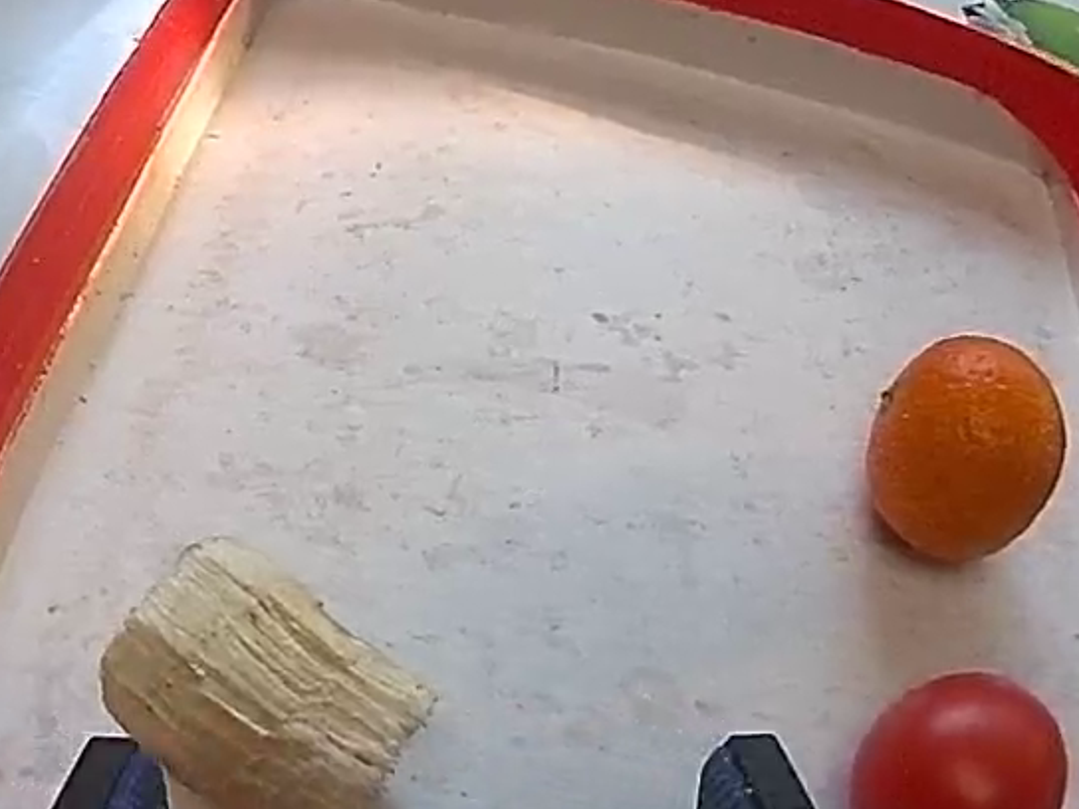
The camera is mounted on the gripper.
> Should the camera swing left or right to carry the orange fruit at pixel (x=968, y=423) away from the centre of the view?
Left
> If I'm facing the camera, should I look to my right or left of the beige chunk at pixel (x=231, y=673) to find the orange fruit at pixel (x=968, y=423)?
Left
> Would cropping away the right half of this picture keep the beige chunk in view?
Yes
